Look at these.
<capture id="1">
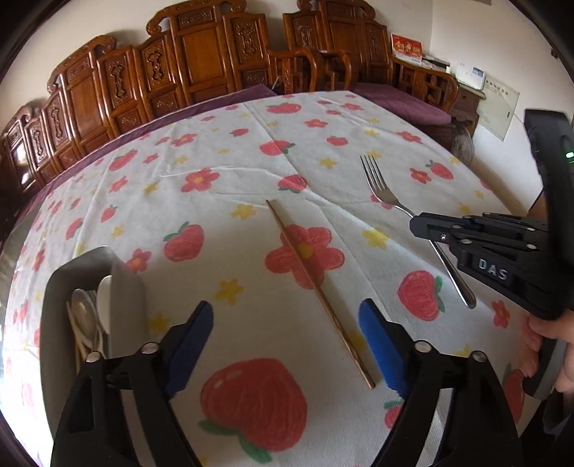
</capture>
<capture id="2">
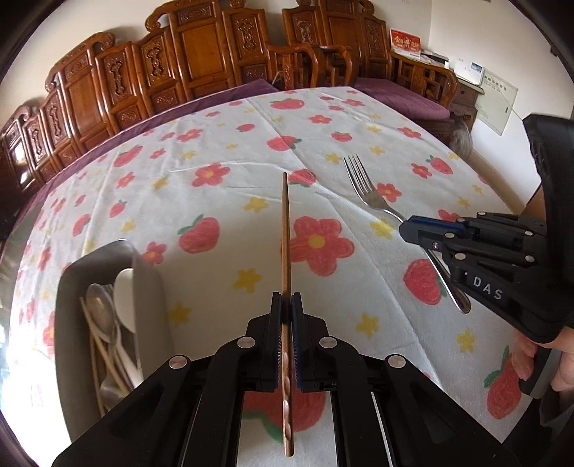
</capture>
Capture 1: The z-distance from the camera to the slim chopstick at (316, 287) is 7.1 inches.
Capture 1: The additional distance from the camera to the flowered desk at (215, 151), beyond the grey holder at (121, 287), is 7.3 inches.
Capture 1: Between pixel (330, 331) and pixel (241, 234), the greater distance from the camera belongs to pixel (241, 234).
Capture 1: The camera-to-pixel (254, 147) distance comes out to 12.8 inches.
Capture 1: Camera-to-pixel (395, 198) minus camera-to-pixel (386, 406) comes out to 4.9 inches.
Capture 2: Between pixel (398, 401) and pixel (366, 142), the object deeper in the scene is pixel (366, 142).
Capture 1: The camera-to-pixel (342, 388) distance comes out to 5.2 inches.
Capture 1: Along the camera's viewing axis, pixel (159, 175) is 11.9 inches out.
